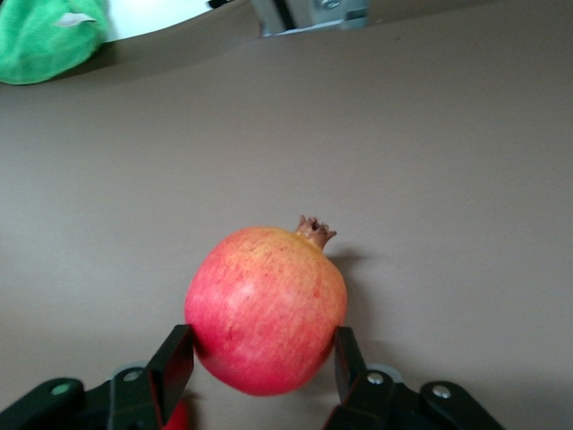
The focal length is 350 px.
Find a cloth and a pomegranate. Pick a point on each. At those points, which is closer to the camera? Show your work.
Cloth: at (48, 36), depth ≈ 40.2 cm
Pomegranate: at (265, 300), depth ≈ 13.4 cm
Depths: 13.4 < 40.2
Answer: pomegranate
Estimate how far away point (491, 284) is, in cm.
17.9
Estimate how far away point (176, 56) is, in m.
0.319
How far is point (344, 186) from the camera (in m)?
0.224
